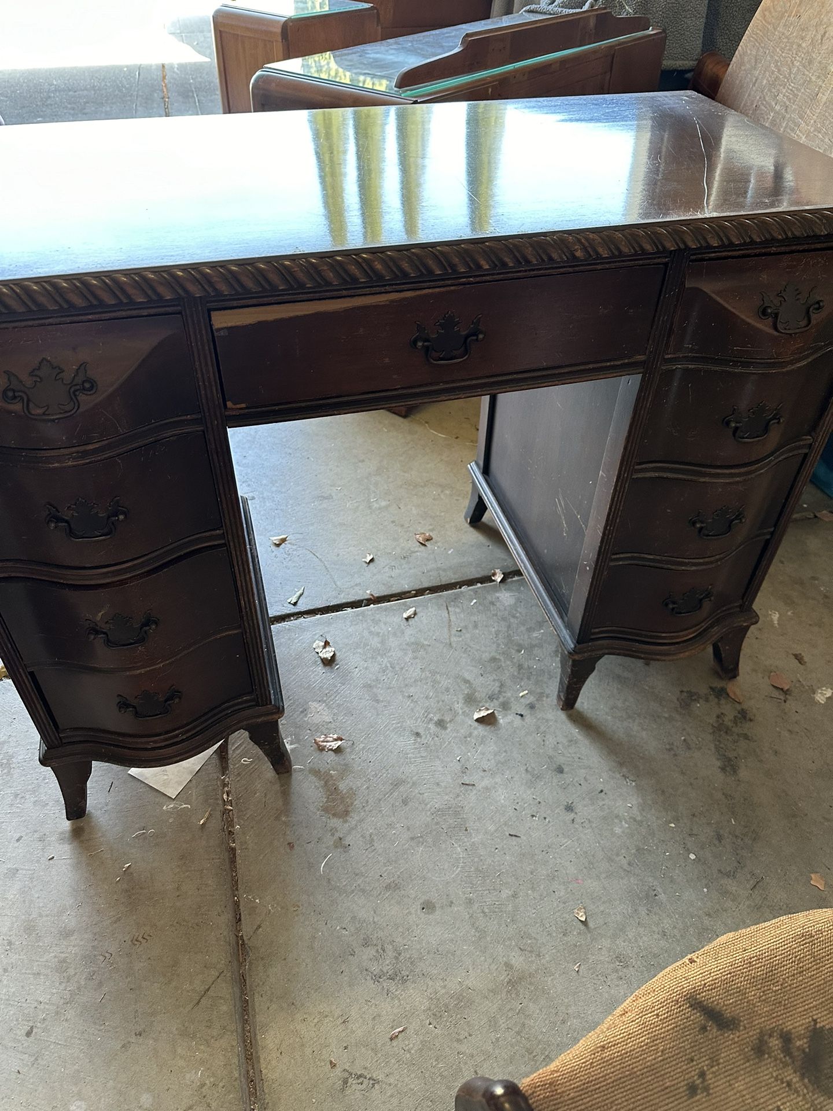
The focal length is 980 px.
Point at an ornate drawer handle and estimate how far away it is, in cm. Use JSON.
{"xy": [87, 519], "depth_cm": 118.6}
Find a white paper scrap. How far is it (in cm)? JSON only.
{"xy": [173, 773], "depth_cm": 163.7}
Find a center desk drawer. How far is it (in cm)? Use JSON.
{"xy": [432, 335], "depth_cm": 117.9}
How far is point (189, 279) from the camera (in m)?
1.05
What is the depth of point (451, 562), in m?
2.01
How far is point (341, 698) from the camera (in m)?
1.75
